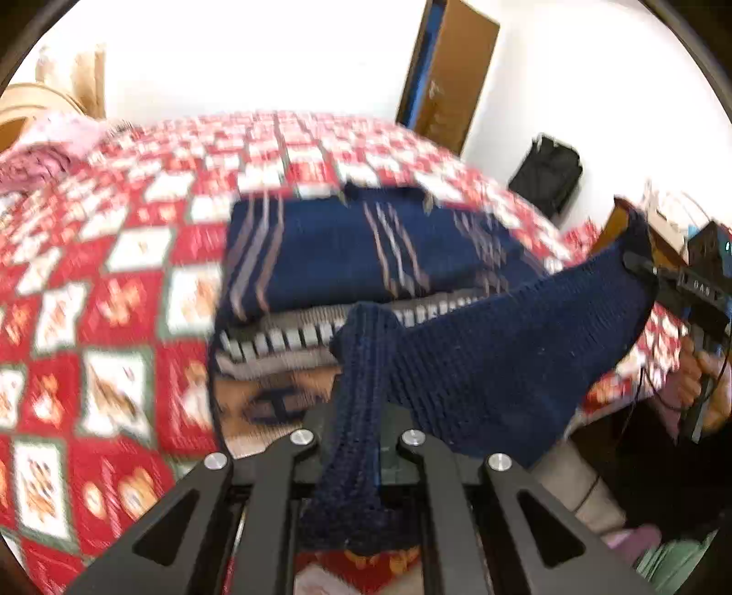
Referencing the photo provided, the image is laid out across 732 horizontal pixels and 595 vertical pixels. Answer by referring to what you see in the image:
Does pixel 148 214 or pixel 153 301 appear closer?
pixel 153 301

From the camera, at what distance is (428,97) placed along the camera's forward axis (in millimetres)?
1779

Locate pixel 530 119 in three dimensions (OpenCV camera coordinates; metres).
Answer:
(1.500, -1.685, 1.655)

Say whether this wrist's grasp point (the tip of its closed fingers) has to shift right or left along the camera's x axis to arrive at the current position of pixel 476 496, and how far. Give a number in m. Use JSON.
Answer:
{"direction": "right", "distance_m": 0.034}

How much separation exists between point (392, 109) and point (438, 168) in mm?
1925

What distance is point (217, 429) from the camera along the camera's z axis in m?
0.16

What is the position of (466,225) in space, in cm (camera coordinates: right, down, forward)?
(15.8, -12.7, 37.1)

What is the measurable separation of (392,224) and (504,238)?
0.19m

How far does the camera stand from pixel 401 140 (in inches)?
33.81

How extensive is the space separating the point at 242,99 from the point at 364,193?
6.180 feet

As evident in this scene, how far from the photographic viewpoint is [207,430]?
16.1 cm

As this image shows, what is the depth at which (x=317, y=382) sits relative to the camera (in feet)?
0.63

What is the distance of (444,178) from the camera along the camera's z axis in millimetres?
611

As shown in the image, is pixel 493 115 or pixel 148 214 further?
pixel 493 115

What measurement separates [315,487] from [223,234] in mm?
300

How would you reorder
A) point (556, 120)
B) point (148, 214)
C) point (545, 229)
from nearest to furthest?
point (148, 214)
point (545, 229)
point (556, 120)

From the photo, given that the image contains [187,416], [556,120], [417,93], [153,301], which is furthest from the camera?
[417,93]

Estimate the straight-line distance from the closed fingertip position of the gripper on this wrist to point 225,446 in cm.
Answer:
10.3

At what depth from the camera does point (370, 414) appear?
0.09 metres

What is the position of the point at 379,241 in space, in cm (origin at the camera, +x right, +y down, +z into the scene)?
(2.3, -7.4, 28.4)

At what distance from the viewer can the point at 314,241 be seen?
0.838ft

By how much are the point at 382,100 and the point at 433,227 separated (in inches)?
91.07

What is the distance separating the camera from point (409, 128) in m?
2.09

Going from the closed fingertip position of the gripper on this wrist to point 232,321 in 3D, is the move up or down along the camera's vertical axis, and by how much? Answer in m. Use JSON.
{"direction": "up", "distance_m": 0.029}

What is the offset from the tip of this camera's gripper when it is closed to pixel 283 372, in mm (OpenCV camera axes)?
(-51, 7, 59)

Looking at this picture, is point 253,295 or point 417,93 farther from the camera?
point 417,93

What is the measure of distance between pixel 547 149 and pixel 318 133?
1.91m
